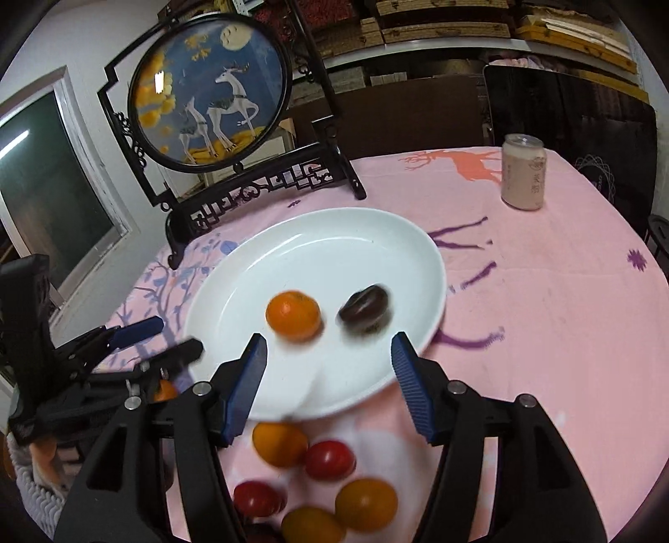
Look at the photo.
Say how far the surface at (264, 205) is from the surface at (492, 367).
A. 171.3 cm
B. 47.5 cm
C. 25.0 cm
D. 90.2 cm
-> B
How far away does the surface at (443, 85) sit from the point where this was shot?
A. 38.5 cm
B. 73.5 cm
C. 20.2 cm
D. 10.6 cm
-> B
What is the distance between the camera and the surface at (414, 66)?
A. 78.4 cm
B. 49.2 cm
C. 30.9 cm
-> A
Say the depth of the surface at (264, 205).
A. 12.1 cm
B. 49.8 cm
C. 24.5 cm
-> B
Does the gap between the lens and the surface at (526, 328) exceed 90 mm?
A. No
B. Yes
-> B
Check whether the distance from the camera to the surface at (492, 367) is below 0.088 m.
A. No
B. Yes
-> A
